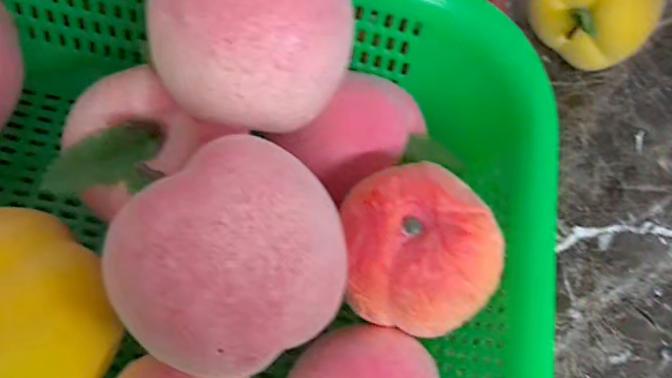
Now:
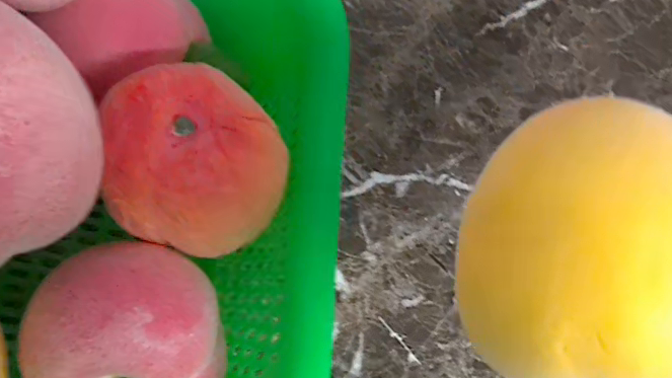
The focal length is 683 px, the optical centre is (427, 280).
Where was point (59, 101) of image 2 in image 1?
[315, 226]
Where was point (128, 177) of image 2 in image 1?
[366, 275]
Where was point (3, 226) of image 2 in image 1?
[275, 339]
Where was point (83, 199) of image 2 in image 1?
[333, 305]
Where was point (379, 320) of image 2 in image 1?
out of view
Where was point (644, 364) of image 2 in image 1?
moved
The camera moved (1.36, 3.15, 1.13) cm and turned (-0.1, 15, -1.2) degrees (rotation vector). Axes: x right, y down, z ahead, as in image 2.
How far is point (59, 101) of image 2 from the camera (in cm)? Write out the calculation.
In image 1: (315, 226)
Lens distortion: small, but non-square pixels can throw off triangulation
Depth: about 20.7 cm
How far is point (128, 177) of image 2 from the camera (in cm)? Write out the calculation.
In image 1: (366, 275)
Lens distortion: small, but non-square pixels can throw off triangulation
Depth: about 24.4 cm
